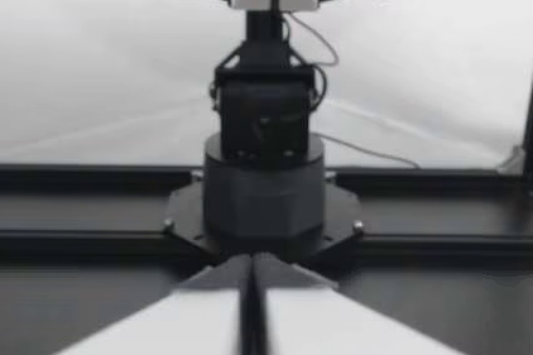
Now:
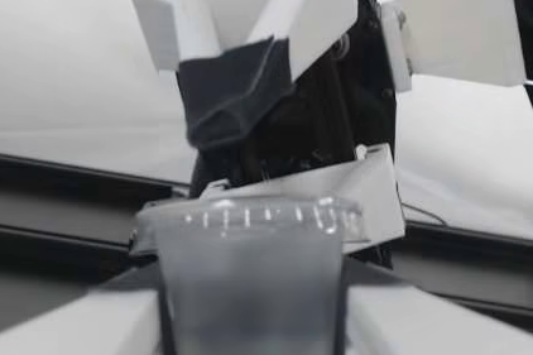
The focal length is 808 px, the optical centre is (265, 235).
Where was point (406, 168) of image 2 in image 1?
[383, 119]
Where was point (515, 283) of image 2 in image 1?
[474, 211]
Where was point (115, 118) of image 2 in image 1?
[136, 114]
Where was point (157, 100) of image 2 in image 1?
[168, 94]
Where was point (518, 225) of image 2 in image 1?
[482, 155]
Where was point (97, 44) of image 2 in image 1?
[111, 58]
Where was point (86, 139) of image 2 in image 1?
[115, 135]
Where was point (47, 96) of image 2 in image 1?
[78, 106]
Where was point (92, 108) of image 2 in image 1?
[116, 109]
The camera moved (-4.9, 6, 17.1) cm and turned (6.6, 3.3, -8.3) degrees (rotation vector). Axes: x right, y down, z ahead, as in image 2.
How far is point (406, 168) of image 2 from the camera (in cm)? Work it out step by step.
Same point in image 1: (383, 119)
Lens distortion: small
Corrected for the turn = (383, 119) rotated by (-6.6, -3.3, 8.3) degrees = (344, 228)
Parallax in x = 344 - 406 = -62 px
Pixels from centre = 344 - 265 = 79 px
Depth = (focal length · move right - pixels from centre · move ahead) / parallax = (808 · (-4.9) - 79 · 17.1) / (-62) = (-3959.2 - 1350.9) / (-62) = -5310.1 / (-62) = 85.6 cm
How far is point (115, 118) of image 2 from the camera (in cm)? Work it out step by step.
Same point in image 1: (136, 114)
Lens distortion: small
Corrected for the turn = (136, 114) rotated by (-6.6, -3.3, 8.3) degrees = (102, 186)
Parallax in y = 186 - 118 = 68 px
Pixels from centre = 186 - 235 = -49 px
Depth = (focal length · move down - pixels from centre · move ahead) / parallax = (808 · 6 - (-49) · 17.1) / 68 = (4848 - (-837.9)) / 68 = 5685.9 / 68 = 83.6 cm
